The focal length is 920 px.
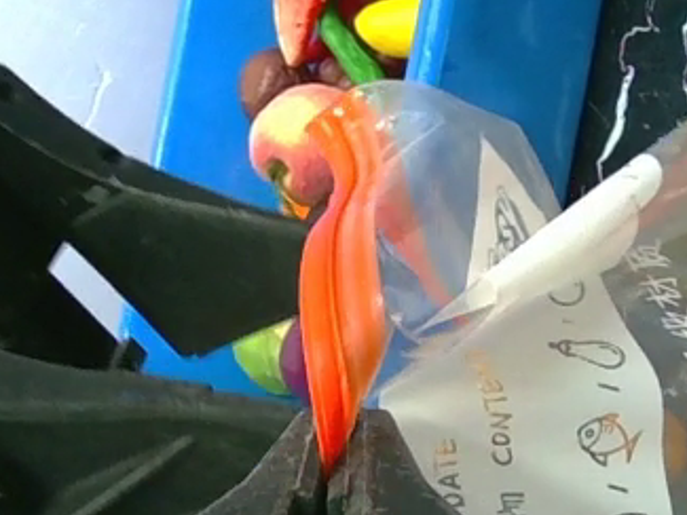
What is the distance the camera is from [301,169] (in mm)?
518

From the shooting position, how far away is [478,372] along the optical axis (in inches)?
6.08

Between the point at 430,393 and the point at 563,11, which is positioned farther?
the point at 563,11

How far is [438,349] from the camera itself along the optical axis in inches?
6.01

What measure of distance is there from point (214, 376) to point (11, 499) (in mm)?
374

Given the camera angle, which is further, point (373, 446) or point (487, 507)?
point (487, 507)

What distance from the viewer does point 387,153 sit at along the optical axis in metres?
0.176

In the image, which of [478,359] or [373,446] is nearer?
[373,446]

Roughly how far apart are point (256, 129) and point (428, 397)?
1.328ft

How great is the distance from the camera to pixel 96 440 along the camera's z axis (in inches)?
7.87

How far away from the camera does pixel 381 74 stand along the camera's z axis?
561 millimetres

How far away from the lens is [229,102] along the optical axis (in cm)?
63.8

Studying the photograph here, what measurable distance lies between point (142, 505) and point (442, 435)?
0.295 feet

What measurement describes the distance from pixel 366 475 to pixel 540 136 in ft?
1.180

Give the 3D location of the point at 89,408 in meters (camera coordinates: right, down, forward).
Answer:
(-0.052, 0.031, 0.190)

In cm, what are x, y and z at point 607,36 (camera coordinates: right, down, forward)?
(13.7, -11.3, 47.4)

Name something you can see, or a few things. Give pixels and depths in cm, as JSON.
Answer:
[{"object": "zipper", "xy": [345, 283], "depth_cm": 15.3}]

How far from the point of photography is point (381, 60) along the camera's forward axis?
566 mm
